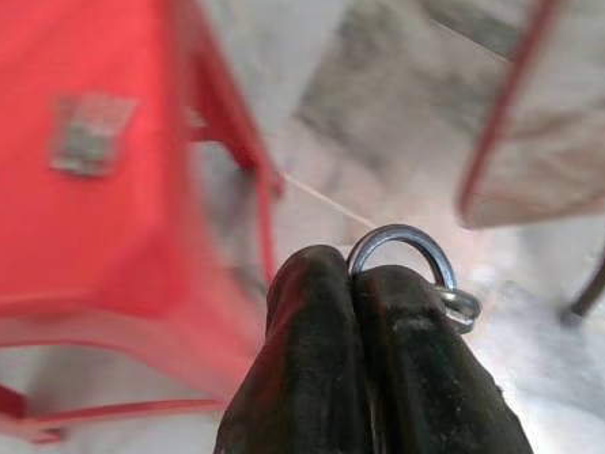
Of the point at (x=22, y=276) and the point at (x=551, y=389), is the latter farther from the camera?
=> Yep.
the camera and the point at (x=60, y=171) more than 200 millimetres apart?
=> Yep.
Give me the range from the camera to the point at (x=549, y=297). Reply in plain English.
=> The point at (x=549, y=297) is at a depth of 697 millimetres.
